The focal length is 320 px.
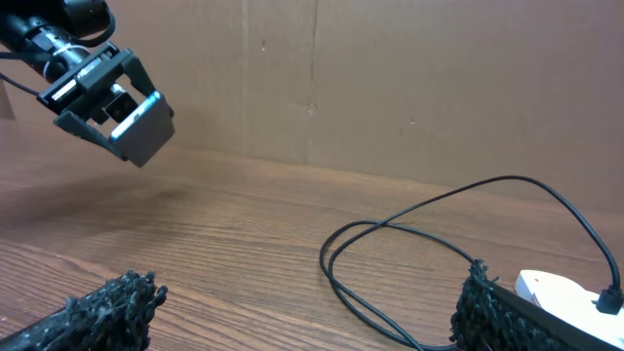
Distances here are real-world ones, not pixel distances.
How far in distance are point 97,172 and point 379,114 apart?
0.540 m

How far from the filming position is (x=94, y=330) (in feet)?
0.224

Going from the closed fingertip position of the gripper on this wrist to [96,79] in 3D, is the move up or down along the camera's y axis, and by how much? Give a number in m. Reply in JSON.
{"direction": "up", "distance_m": 0.141}

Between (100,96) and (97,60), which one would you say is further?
(100,96)

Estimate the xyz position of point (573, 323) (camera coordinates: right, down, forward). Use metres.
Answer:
(0.221, 0.124, 0.261)

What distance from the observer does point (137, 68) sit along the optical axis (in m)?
0.375

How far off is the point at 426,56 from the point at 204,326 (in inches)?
20.16

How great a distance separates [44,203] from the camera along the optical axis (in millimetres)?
481

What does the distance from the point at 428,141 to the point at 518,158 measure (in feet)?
0.505

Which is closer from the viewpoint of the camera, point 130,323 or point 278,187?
point 130,323

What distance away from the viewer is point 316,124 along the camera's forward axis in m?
0.628

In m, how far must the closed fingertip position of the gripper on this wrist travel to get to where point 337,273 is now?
0.293

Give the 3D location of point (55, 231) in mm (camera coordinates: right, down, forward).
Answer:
(-339, 76, 418)

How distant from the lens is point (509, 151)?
552mm

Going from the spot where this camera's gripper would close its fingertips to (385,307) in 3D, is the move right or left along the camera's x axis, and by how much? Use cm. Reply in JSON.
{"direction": "right", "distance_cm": 8.0}

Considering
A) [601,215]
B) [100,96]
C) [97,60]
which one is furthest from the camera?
[601,215]

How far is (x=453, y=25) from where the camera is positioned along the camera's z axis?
0.506 m

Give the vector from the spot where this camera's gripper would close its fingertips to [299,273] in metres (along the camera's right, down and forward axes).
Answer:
(-0.011, 0.081, 0.276)

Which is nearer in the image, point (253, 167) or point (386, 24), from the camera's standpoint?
point (386, 24)

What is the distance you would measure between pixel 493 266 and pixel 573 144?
293 millimetres

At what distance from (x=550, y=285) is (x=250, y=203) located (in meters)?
0.400

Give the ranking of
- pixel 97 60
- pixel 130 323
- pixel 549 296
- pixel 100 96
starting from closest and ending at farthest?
1. pixel 130 323
2. pixel 549 296
3. pixel 97 60
4. pixel 100 96

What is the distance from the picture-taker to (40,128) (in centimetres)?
80.1

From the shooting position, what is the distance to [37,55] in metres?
0.346

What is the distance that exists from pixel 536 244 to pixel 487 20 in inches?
13.64

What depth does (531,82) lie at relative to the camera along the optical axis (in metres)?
0.505

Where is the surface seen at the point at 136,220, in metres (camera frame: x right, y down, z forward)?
(-0.247, 0.066, 0.449)
